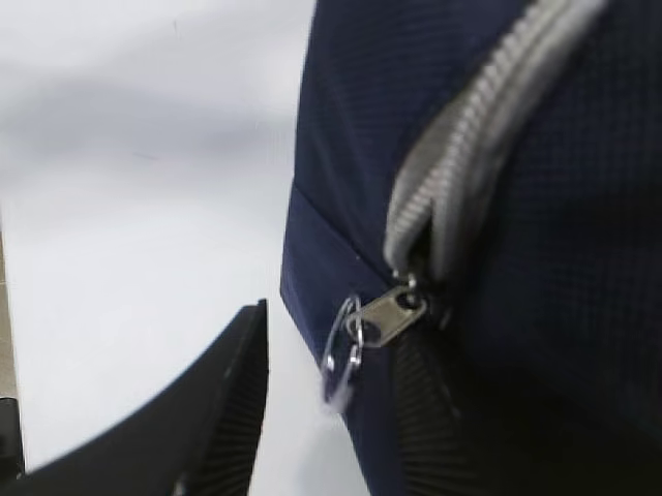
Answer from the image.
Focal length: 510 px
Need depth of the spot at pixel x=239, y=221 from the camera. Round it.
0.25 metres

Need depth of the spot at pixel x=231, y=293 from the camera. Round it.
0.23 metres

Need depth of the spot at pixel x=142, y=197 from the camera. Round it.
0.25 metres

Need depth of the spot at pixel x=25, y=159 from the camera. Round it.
0.26 metres

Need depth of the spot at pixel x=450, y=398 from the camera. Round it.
0.08 metres

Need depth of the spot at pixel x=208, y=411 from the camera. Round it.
0.07 metres

